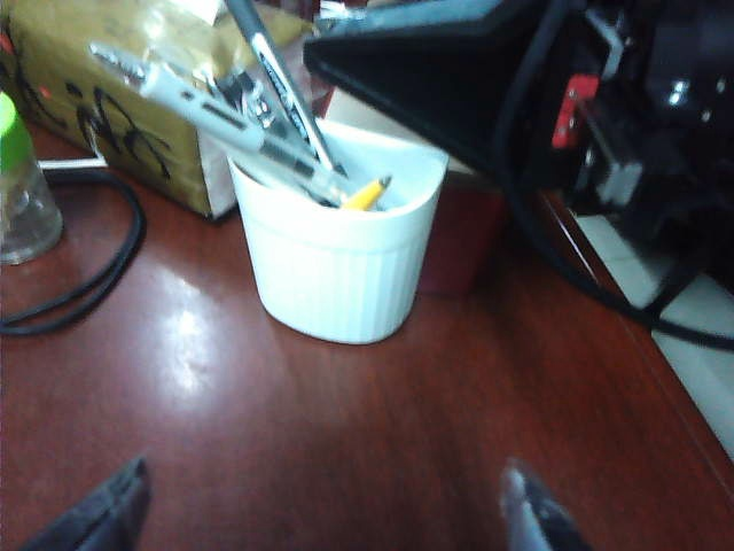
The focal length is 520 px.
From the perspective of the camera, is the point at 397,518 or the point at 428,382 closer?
the point at 397,518

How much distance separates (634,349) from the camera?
28.5cm

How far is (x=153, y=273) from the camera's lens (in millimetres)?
288

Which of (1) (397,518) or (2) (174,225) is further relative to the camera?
(2) (174,225)

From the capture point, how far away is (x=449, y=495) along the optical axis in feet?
0.746

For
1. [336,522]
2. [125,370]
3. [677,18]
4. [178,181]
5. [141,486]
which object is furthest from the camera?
[178,181]

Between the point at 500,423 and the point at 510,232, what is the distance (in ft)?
0.427

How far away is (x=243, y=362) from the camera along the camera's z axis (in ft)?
0.850

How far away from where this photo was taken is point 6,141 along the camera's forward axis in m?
0.239

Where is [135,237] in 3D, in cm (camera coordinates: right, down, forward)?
(-13.7, -2.3, 29.8)

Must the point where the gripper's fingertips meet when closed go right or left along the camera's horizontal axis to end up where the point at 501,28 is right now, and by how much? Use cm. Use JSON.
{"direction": "right", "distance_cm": 4.4}

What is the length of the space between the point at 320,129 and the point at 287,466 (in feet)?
0.482

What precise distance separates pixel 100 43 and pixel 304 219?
162mm

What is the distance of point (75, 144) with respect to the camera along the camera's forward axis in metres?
0.335

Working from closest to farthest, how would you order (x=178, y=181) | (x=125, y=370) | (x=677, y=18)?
(x=677, y=18), (x=125, y=370), (x=178, y=181)

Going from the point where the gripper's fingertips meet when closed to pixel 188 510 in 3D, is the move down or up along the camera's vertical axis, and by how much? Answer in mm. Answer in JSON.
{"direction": "down", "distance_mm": 58}

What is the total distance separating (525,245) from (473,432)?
13.2 centimetres

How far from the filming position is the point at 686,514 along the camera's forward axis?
231 millimetres

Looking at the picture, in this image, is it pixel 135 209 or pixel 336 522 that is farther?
pixel 135 209

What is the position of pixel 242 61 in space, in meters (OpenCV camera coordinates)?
(-0.069, -0.111, 0.270)

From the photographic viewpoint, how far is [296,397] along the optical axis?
250 millimetres

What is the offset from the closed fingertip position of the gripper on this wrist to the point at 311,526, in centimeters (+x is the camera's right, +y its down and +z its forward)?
(-1.8, 6.5, 12.0)

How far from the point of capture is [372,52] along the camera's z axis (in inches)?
6.60

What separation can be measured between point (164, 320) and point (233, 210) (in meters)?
0.084

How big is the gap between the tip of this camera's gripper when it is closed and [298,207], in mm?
118

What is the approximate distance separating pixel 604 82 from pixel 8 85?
0.360 metres

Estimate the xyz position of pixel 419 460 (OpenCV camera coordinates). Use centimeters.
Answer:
(1.9, 8.3, 23.5)
